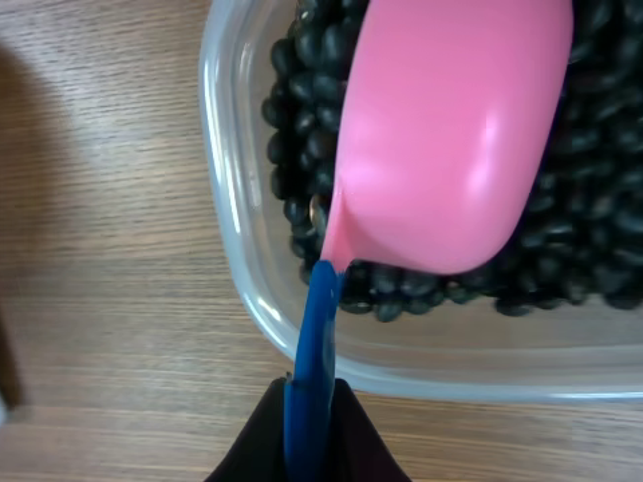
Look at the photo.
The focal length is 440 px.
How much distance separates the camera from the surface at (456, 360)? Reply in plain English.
The picture puts the surface at (456, 360) at a depth of 0.113 m.
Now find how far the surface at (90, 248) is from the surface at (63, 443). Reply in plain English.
distance from the surface at (63, 443) to the surface at (90, 248) is roughly 0.122 m
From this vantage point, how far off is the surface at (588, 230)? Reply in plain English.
Looking through the camera, the surface at (588, 230) is about 0.120 m away.
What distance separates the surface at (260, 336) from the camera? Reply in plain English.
Along the camera's viewing axis, the surface at (260, 336) is 0.199 m out.
